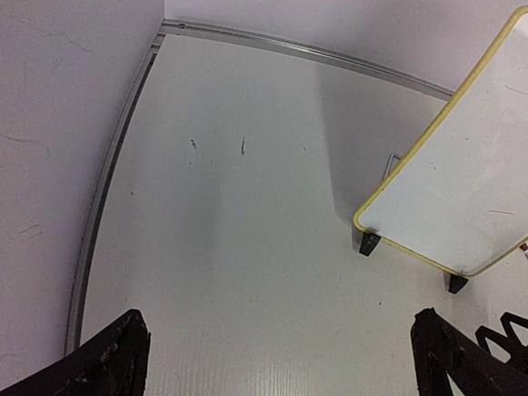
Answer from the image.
(1) If the end effector travels 8.6 centimetres straight along where it's pointed, does it stop short of the whiteboard at x=492, y=172?
Solution: Yes
(2) Compute the lateral displacement of the whiteboard at x=492, y=172 from the center of the fingertips. Give it in centimeters. Roughly is fine. Say it as you would aloud.
Solution: Twenty-one centimetres to the right
